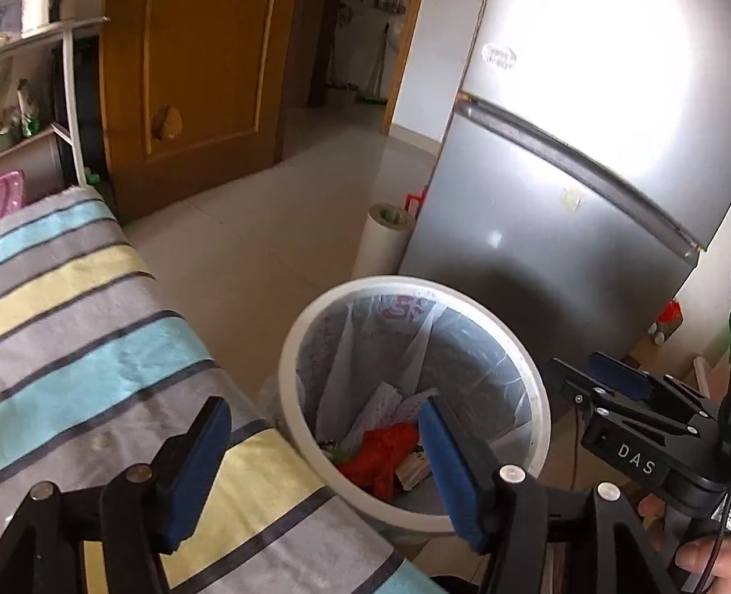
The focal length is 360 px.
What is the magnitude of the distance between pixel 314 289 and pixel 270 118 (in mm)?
843

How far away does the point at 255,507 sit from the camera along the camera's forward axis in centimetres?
14.5

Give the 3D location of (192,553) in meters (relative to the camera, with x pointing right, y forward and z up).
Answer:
(-0.075, 0.118, -0.118)

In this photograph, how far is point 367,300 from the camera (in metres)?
0.355

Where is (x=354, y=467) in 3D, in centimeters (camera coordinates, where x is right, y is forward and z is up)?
(-0.8, 34.0, -17.5)

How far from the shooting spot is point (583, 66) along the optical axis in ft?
1.210

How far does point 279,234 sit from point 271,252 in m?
0.107

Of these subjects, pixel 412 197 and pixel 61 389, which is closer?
pixel 61 389

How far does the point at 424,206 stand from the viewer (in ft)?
2.122

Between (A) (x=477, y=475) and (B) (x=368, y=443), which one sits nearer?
(A) (x=477, y=475)

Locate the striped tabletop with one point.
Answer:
[9,328]

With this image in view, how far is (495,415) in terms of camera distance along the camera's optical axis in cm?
35.0

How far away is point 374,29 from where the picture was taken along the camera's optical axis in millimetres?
2727

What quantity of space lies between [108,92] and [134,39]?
0.179 meters

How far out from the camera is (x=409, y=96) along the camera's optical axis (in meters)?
2.151

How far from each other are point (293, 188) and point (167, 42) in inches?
32.08

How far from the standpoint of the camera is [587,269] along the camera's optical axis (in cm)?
50.5

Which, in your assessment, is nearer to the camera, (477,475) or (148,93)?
(477,475)
